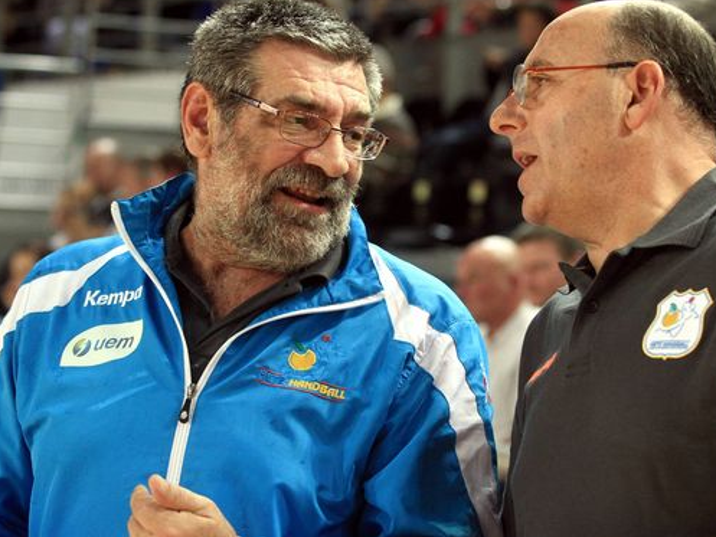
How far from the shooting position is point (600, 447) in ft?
7.39

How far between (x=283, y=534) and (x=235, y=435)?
20 centimetres

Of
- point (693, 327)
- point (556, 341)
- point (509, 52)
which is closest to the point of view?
point (693, 327)

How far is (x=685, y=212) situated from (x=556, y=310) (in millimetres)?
392

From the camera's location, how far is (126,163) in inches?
323

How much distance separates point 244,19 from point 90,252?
0.60 metres

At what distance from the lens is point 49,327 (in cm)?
286

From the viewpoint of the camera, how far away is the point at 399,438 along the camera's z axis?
2626 mm

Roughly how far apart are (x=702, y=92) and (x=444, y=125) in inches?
265

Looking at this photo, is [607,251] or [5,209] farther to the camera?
[5,209]

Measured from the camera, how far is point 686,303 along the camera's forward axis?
223 cm

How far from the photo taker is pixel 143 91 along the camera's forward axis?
10708 millimetres

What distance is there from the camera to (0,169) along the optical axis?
35.0 ft

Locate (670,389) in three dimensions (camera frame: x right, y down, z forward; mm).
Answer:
(491, 190, 2189)

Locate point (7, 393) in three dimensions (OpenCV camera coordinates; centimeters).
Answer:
(-72, 26, 285)

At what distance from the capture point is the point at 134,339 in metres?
2.77

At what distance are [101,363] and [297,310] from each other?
0.41 m

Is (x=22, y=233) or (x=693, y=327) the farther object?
(x=22, y=233)

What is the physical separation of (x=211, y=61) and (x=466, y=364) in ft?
2.80

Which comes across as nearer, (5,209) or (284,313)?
(284,313)

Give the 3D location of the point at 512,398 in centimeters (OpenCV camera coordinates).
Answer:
(55, 46, 498)

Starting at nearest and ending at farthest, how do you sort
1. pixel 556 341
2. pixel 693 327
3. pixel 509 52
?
pixel 693 327 → pixel 556 341 → pixel 509 52

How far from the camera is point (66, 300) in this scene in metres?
2.89
